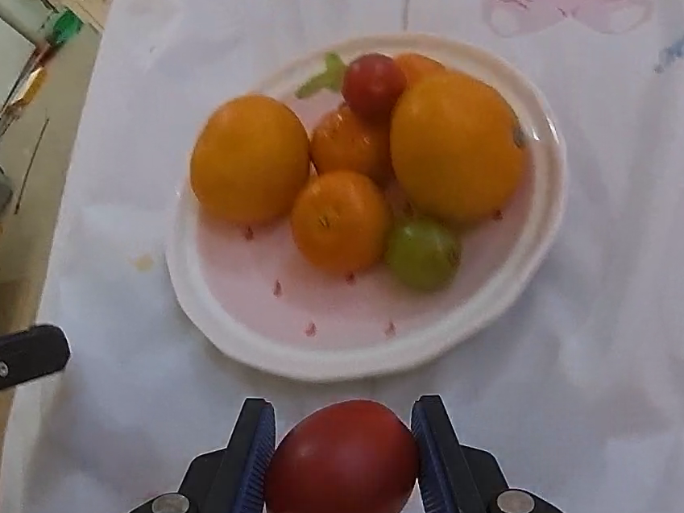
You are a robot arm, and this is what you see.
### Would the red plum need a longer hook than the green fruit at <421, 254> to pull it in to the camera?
no

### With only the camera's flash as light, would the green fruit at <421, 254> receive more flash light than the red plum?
no

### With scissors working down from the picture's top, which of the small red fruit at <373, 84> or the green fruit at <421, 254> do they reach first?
the small red fruit

